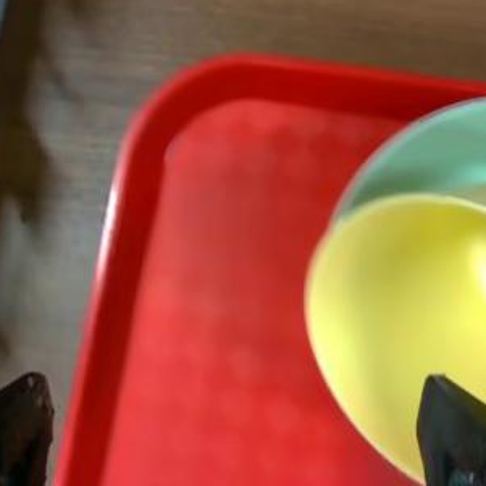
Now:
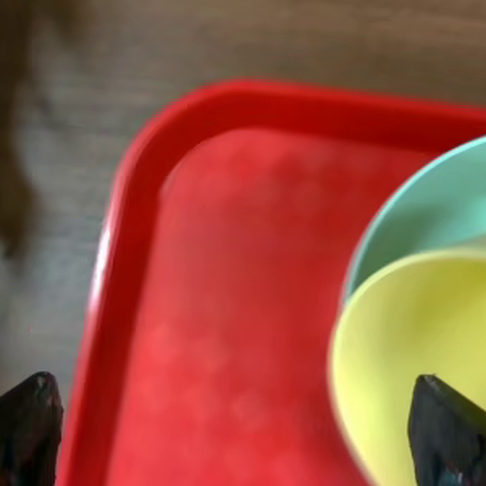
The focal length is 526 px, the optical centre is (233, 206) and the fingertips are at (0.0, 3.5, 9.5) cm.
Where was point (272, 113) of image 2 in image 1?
[268, 86]
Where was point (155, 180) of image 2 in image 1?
[159, 149]
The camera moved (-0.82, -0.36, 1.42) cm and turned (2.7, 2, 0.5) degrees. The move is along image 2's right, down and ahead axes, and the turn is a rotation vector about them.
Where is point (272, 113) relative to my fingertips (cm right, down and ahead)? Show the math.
Match in image 1: (268, 86)
Lens distortion: small
With the camera's turn undone = (268, 86) rotated by (-2.7, -2, -0.5) degrees = (248, 112)
Shift in x = 248 − 272 = -24 px
Pixels from centre = 248 − 233 = 15 px
Depth = (focal length × move right − pixels from centre × move ahead) / shift = (526 × (-0.82) − 15 × 1.42) / (-24) = (-431.32 − 21.3) / (-24) = -452.62 / (-24) = 18.9 cm
Right of the camera = (x − centre x) × depth / focal length = (272 − 233) × 18.9 / 526 = 1.4 cm
Down from the camera = (y − centre y) × depth / focal length = (113 − 206) × 18.9 / 526 = -3.3 cm
Offset = (right, down, depth) − fingertips = (1.4, -3.3, 18.9) − (0.0, 3.5, 9.5) = (1.4, -6.8, 9.4) cm
Between the fingers? no
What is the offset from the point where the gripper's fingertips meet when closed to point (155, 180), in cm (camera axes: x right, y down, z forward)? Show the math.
Match in image 1: (159, 149)
Lens distortion: small
With the camera's turn undone = (159, 149) rotated by (-2.7, -2, -0.5) degrees = (140, 174)
Shift in x = 140 − 155 = -15 px
Pixels from centre = 140 − 233 = -93 px
Depth = (focal length × move right − pixels from centre × move ahead) / shift = (526 × (-0.82) − (-93) × 1.42) / (-15) = (-431.32 − (-132.06)) / (-15) = -299.26 / (-15) = 20.0 cm
Right of the camera = (x − centre x) × depth / focal length = (155 − 233) × 20.0 / 526 = -3.0 cm
Down from the camera = (y − centre y) × depth / focal length = (180 − 206) × 20.0 / 526 = -1.0 cm
Offset = (right, down, depth) − fingertips = (-3.0, -1.0, 20.0) − (0.0, 3.5, 9.5) = (-3.0, -4.5, 10.5) cm
Between the fingers? no
